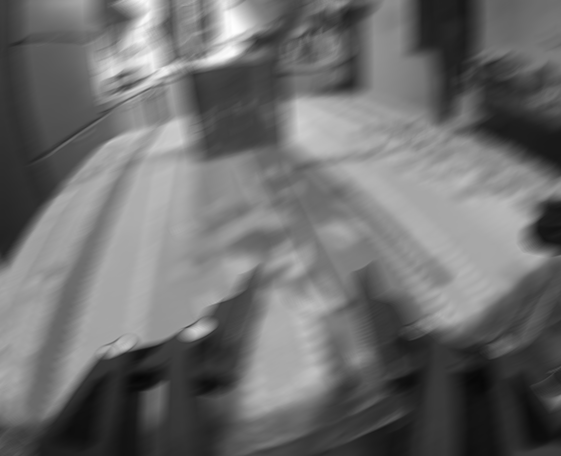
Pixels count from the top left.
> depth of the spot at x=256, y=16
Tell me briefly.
Close to 2.530 metres.
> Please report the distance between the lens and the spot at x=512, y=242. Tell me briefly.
0.183 metres.
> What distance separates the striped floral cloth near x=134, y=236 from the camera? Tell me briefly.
Close to 0.259 metres.
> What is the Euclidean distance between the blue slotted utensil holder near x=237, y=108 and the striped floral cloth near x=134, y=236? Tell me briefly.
0.228 metres
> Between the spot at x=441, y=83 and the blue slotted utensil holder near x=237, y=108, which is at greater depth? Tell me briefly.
the spot at x=441, y=83
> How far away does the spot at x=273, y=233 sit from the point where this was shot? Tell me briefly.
Around 0.240 metres.
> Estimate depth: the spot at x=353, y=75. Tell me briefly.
Depth: 1.358 metres.
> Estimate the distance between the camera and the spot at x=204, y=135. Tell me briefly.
Around 0.386 metres.
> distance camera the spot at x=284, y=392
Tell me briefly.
Somewhere near 0.126 metres.
